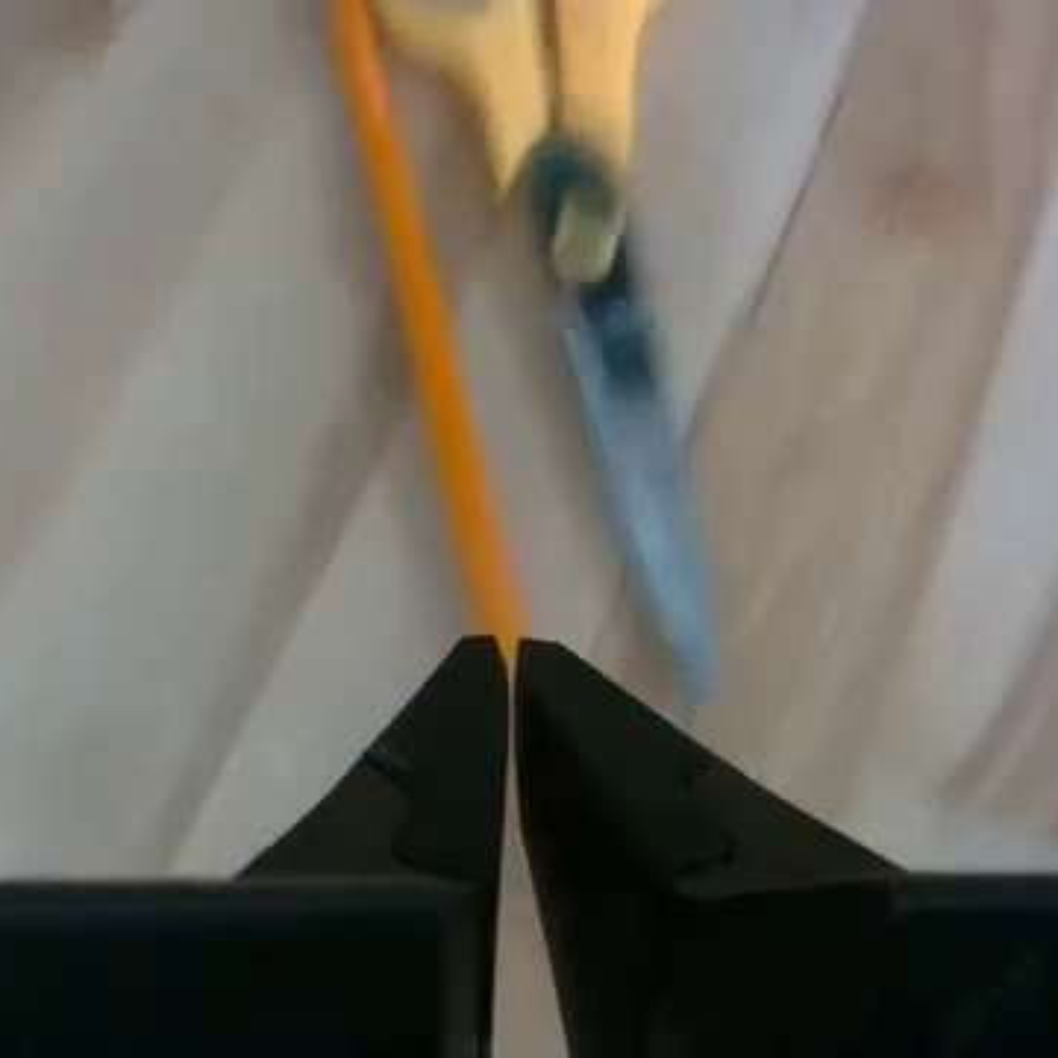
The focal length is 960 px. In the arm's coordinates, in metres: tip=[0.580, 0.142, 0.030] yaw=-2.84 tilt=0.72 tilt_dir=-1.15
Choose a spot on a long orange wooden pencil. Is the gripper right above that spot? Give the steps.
Long orange wooden pencil: at (492, 589)
Going straight down, the gripper lands at: (528, 730)
Offset right in the picture ≈ -0.005 m
Offset up in the picture ≈ 0.020 m
Picture right, in the arm's axes = (cos(yaw), sin(yaw)) = (cos(-2.84), sin(-2.84)) = (-0.955, -0.297)
Picture up, in the arm's axes = (-sin(yaw), cos(yaw)) = (0.297, -0.955)
Move = offset right × picture right + offset up × picture up = -0.005 × (-0.955, -0.297) + 0.020 × (0.297, -0.955) = (0.011, -0.018) m
New position = tip + move = (0.580, 0.142) + (0.011, -0.018) = (0.591, 0.124) m
Distance to move = √(0.011² + (-0.018)²) = 0.021 m
Lined up (within 0.02 m)? 0.021 ≥ 0.02, so no
